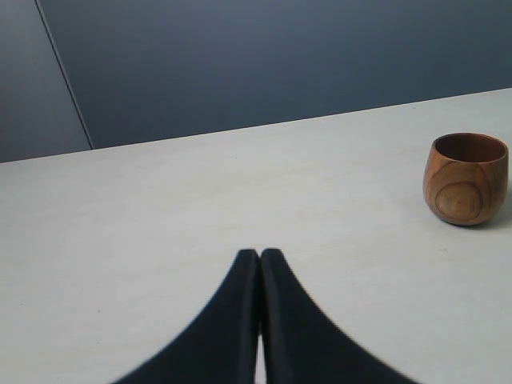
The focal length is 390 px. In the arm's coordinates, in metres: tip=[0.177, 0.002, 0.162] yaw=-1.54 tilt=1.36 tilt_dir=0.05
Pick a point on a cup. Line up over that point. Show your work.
Cup: at (466, 171)
Going straight down, the gripper lands: below the image
Gap right in the image ≈ 0.183 m
Gap up in the image ≈ 0.222 m
Image right, in the arm's axes = (cos(yaw), sin(yaw)) = (cos(-1.54), sin(-1.54)) = (0.031, -1.000)
Image up, in the arm's axes = (-sin(yaw), cos(yaw)) = (1.000, 0.031)
Move = gap right * image right + gap up * image up = 0.183 * (0.031, -1.000) + 0.222 * (1.000, 0.031) = (0.228, -0.176) m
New position = tip + move = (0.177, 0.002) + (0.228, -0.176) = (0.405, -0.174) m
Distance to move = sqrt(0.228^2 + (-0.176)^2) = 0.288 m
Lined up before moving (within 0.02 m)? 0.288 >= 0.02, so no
